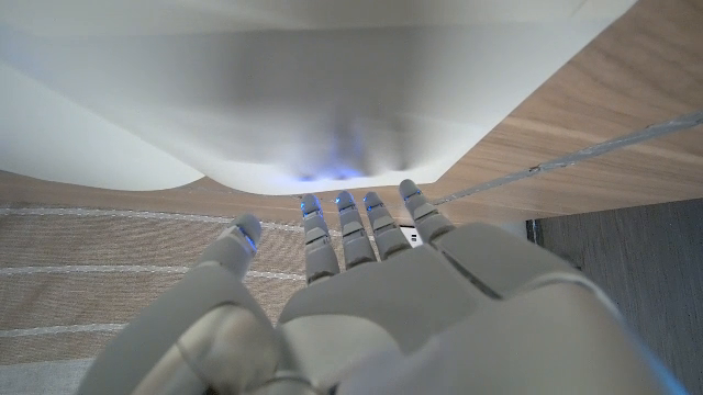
**Question:** How far away from the viewer does pixel (104, 309) sit?
**Answer:** 51.2 cm

**Question:** camera to pixel (294, 230) distance pls
**Answer:** 62.7 cm

**Question:** How far off is pixel (521, 144) from whoever took this picture?
**Answer:** 15.9 cm

**Question:** Tell me whether pixel (603, 233) is closer to the camera than pixel (190, 239). Answer yes or no.
**Answer:** no

**Question:** How far into the scene is pixel (85, 295), counting from the camera?
**Answer:** 50.8 cm

**Question:** From this vantage point, how far off is pixel (69, 317)?
**Answer:** 49.8 cm

